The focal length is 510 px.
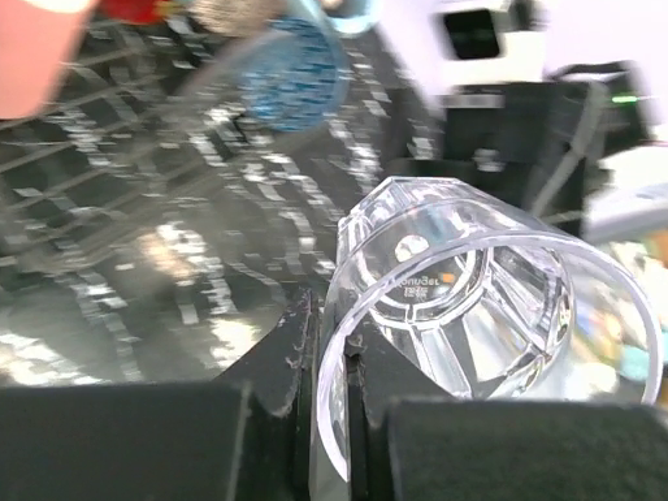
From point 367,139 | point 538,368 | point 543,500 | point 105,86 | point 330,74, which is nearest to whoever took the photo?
point 543,500

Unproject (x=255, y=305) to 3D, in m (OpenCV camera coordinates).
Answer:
(-0.081, 0.056, 0.529)

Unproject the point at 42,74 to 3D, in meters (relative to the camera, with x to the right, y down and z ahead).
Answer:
(-0.205, -0.123, 0.352)

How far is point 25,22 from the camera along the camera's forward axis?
30.0 centimetres

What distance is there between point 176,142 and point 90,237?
0.14 meters

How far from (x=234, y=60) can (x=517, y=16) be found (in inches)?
9.38

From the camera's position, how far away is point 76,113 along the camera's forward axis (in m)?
0.45

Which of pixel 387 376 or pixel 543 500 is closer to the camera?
pixel 543 500

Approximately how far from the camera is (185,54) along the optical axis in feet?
1.81

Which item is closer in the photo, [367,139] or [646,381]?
[646,381]

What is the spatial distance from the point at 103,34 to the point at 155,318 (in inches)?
11.08

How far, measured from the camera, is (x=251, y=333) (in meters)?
0.52

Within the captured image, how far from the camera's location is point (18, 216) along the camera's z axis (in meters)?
0.40

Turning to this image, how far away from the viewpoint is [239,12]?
543 millimetres

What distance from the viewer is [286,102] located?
1.906ft

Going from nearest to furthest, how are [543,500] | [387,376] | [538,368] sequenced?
1. [543,500]
2. [387,376]
3. [538,368]

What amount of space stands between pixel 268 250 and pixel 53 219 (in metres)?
0.21

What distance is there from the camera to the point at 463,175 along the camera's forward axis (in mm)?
338

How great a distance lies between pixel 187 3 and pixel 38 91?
22.7 cm

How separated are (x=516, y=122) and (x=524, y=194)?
0.151 ft

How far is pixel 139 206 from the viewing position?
0.47 m

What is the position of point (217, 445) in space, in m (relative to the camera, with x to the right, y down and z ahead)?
(-0.009, 0.016, 0.041)
